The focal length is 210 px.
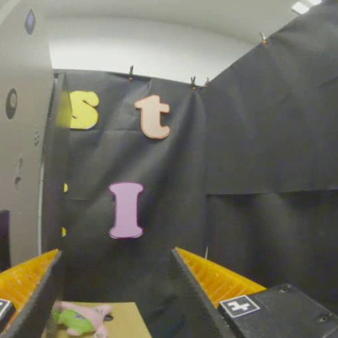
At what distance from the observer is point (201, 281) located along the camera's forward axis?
110 mm

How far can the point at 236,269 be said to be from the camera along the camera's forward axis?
2.738ft

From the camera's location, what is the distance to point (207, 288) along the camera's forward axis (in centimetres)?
10.1

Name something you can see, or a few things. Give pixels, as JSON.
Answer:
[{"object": "small pink-and-green plush toy", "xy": [80, 320]}]

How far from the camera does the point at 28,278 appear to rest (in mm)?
88

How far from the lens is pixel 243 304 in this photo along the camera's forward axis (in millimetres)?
72

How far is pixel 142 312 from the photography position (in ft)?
2.812

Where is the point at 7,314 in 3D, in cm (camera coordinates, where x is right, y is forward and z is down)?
(-5.8, 4.6, 7.0)

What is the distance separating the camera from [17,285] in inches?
2.98

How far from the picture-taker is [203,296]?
0.091 m
